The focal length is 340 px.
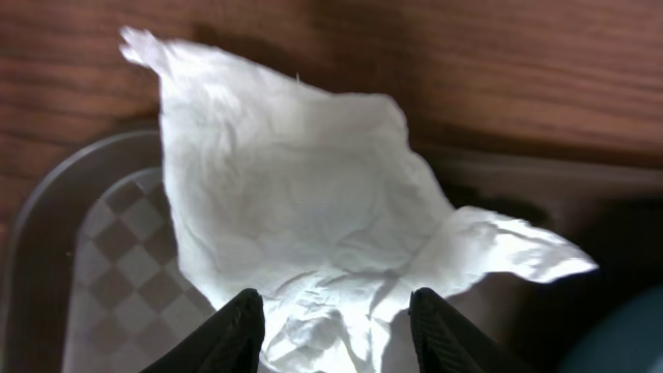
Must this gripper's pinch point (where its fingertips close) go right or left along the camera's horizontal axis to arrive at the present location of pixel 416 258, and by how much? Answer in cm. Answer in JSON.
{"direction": "right", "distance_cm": 3.0}

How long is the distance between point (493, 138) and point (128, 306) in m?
0.161

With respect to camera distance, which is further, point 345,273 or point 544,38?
point 544,38

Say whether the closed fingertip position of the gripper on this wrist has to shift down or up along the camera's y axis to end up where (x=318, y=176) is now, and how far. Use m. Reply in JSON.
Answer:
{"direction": "up", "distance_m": 0.037}

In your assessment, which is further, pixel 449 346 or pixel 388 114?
pixel 388 114

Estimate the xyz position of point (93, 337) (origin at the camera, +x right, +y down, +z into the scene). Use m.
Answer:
(-0.089, 0.055, 0.123)

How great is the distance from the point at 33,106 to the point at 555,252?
0.655 ft

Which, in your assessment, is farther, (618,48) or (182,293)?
(618,48)

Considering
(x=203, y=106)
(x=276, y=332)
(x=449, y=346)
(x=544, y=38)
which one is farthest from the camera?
(x=544, y=38)

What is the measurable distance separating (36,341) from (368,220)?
12.7 cm

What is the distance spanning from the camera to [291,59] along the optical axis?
0.136 meters

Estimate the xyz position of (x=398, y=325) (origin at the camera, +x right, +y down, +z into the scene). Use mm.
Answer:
(25, 56, 135)

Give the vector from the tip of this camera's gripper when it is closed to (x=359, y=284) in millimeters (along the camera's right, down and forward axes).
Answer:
(10, 1, 25)

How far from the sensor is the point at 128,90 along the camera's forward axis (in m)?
0.129

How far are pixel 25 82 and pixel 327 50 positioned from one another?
0.378 ft

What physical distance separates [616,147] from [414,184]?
0.110 metres

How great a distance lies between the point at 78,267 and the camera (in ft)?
0.403

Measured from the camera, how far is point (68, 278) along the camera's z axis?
122mm

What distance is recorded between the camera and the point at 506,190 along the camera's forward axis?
14.2 cm

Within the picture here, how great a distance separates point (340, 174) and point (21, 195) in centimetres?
12.0

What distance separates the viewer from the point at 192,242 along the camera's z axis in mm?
107

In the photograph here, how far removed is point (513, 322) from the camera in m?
0.141

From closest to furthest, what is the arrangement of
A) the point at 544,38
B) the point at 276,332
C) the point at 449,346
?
the point at 449,346 < the point at 276,332 < the point at 544,38

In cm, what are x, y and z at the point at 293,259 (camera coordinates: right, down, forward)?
(-1.4, 2.4, 11.2)

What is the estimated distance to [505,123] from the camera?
0.145 metres

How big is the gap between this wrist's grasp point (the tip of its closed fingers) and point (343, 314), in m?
0.030

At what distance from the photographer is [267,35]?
0.136 metres
